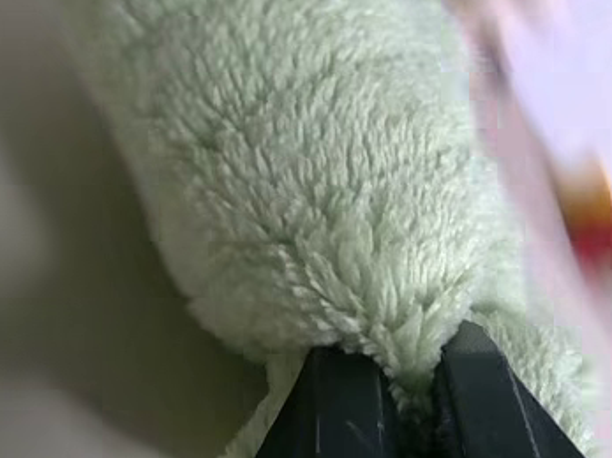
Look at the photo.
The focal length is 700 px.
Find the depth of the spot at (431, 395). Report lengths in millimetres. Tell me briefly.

Somewhere near 75 mm.

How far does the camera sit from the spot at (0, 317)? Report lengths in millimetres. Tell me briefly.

That's 98 mm.

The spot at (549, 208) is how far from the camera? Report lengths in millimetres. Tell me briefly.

I'd say 542 mm.

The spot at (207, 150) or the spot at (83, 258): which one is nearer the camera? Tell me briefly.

I'd say the spot at (207, 150).

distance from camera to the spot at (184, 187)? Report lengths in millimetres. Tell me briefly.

Approximately 89 mm.

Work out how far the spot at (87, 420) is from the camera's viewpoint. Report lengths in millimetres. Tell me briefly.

Its depth is about 101 mm.

